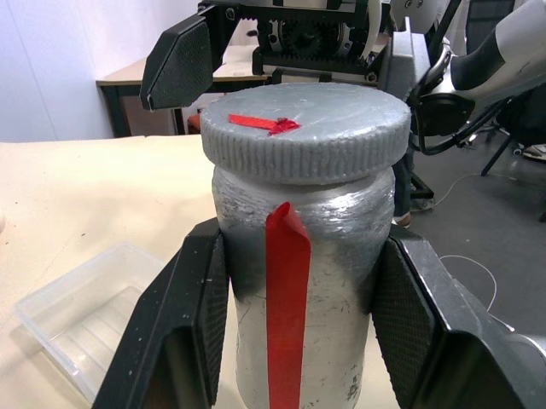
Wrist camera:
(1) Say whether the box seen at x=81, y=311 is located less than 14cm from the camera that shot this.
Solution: no
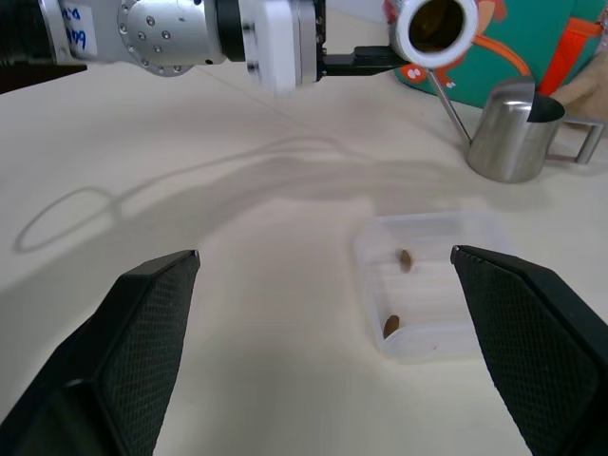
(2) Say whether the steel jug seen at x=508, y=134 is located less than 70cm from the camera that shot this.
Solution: yes
